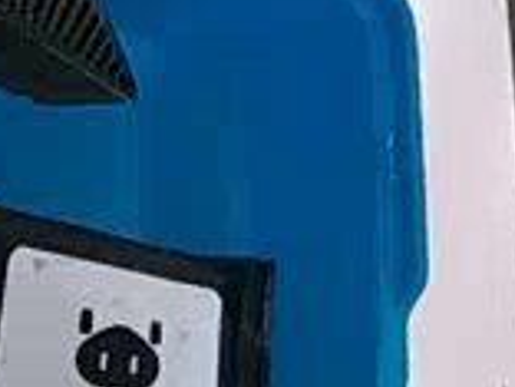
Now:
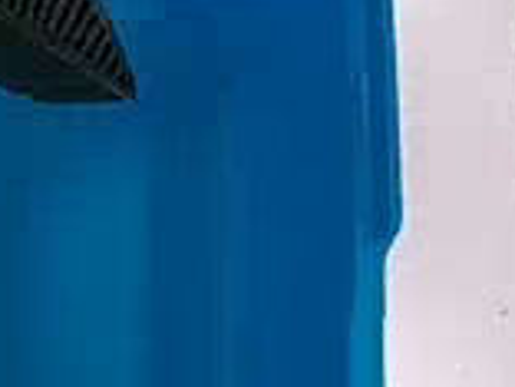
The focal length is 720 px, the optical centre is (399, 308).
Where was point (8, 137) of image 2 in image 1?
[14, 175]
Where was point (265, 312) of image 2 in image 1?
[277, 373]
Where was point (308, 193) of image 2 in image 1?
[329, 248]
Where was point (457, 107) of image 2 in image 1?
[458, 180]
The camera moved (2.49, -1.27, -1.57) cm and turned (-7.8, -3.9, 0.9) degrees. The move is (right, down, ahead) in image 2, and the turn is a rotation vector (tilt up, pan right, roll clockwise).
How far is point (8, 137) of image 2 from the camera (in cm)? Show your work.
In image 1: (14, 175)
Lens distortion: small
With the camera's turn undone = (14, 175) rotated by (7.8, 3.9, -0.9) degrees = (60, 83)
Parallax in y = 83 − 137 = -54 px
Pixels from centre = 83 − 308 = -225 px
Depth = (focal length × move down − pixels from centre × move ahead) / parallax = (720 × (-1.27) − (-225) × (-1.57)) / (-54) = (-914.4 − 353.25) / (-54) = -1267.65 / (-54) = 23.5 cm
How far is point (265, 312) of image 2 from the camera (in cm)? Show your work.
In image 1: (277, 373)
Lens distortion: small
With the camera's turn undone = (277, 373) rotated by (7.8, 3.9, -0.9) degrees = (328, 276)
Parallax in x = 328 − 265 = 63 px
Pixels from centre = 328 − 399 = -71 px
Depth = (focal length × move right − pixels from centre × move ahead) / parallax = (720 × 2.49 − (-71) × (-1.57)) / 63 = (1792.8 − 111.47) / 63 = 1681.33 / 63 = 26.7 cm
